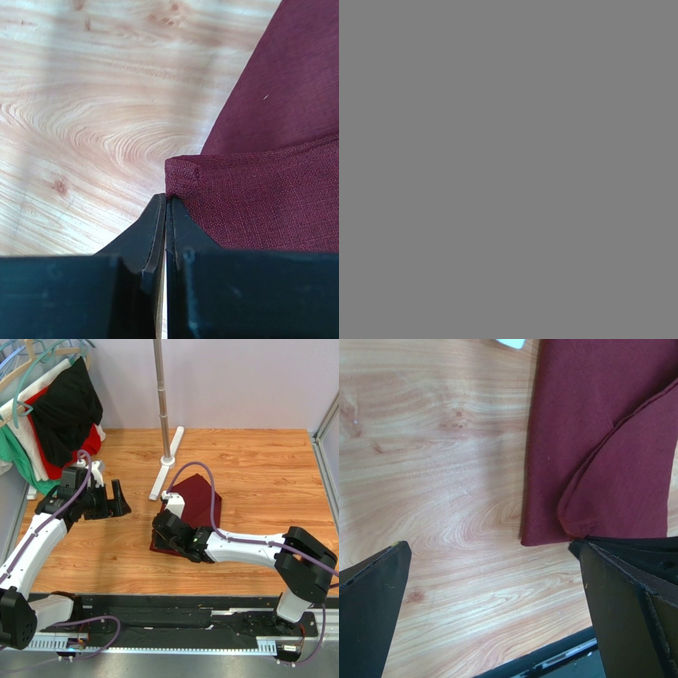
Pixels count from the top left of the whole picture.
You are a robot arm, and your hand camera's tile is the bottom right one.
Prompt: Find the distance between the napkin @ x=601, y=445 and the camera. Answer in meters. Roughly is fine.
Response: 0.35

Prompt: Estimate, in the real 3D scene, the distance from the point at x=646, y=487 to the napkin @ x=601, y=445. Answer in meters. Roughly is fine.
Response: 0.09

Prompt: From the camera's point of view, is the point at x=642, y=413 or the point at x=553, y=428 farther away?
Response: point at x=642, y=413

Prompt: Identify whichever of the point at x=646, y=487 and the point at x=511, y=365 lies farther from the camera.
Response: point at x=646, y=487

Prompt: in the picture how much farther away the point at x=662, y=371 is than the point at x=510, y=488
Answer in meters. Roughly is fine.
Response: 0.06

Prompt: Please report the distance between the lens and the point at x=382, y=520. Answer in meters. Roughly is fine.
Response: 0.26

